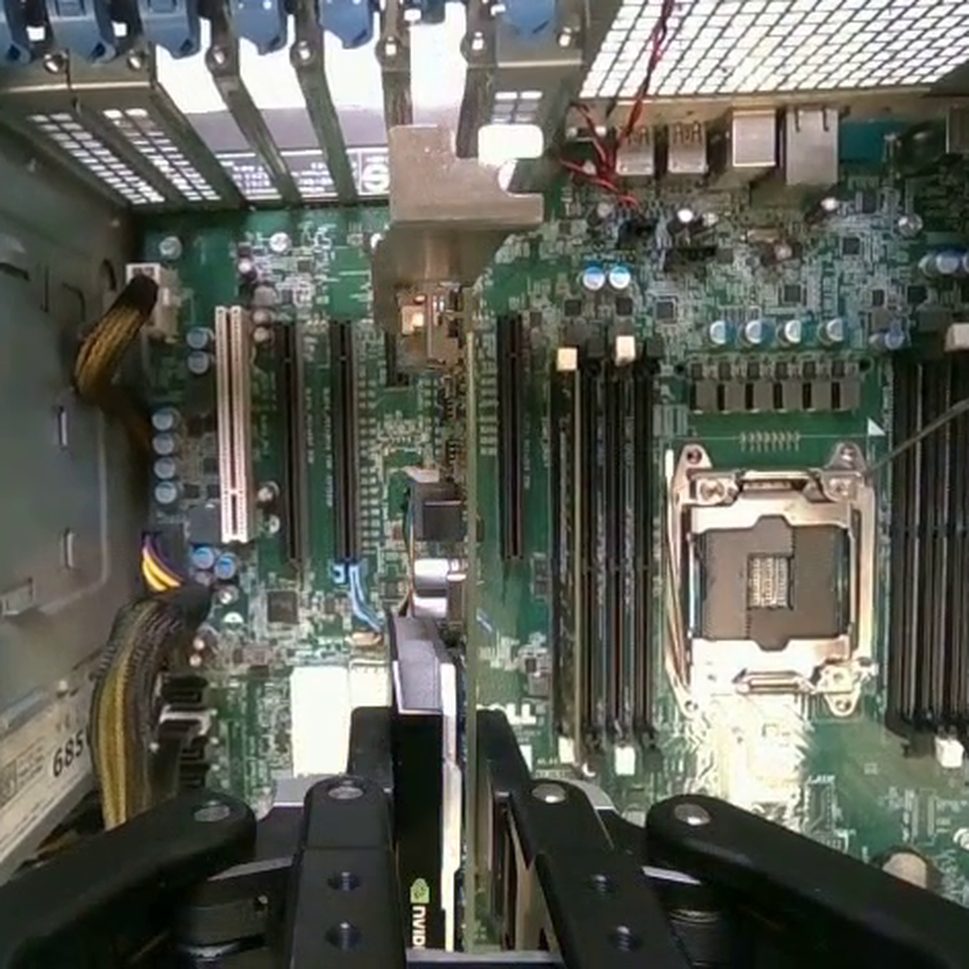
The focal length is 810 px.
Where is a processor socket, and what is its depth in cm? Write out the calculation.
Location: (770, 547)
Edge pixels: (771, 471), (771, 692)
Size in the image = 692 - 471 = 221 px
True size ≈ 8.3 cm
Distance from the camera = focal length · true size / size in the image = 810 · 8.3 / 221 = 30.4 cm
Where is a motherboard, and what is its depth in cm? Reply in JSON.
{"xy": [711, 430], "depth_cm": 29.7}
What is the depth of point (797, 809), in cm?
30.5
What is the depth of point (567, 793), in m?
0.12
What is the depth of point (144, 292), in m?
0.25
